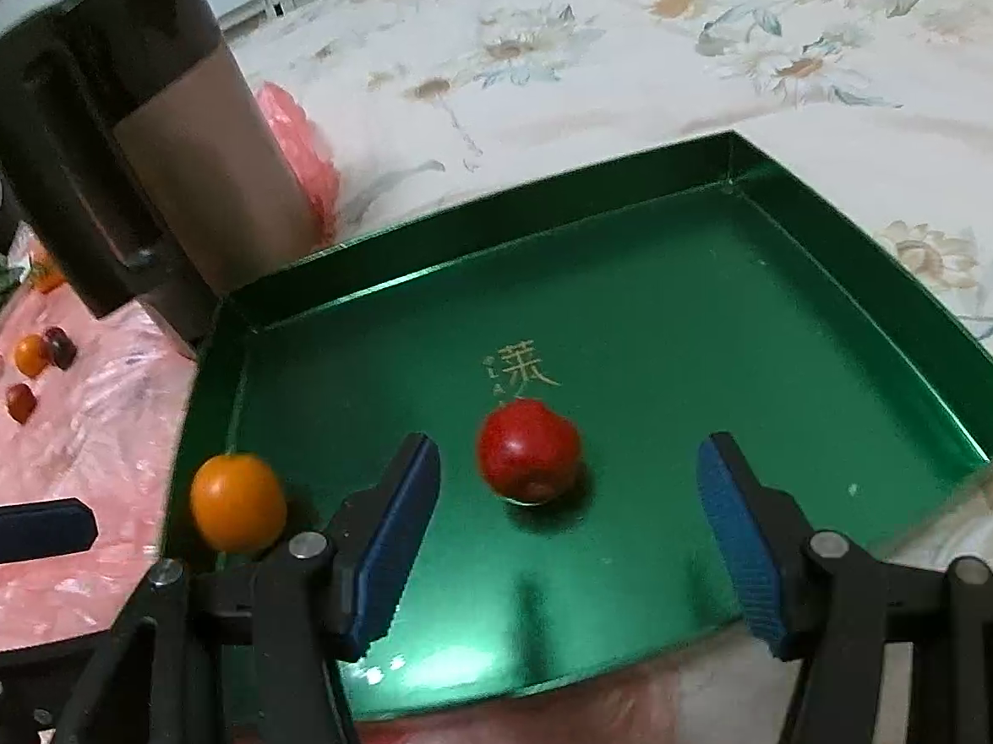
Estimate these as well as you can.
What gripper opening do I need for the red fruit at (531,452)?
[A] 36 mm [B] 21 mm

A

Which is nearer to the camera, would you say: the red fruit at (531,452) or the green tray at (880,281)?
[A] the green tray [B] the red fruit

B

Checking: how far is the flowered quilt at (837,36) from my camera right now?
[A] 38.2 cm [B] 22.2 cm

A

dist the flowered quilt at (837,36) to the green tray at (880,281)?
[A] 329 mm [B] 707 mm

A

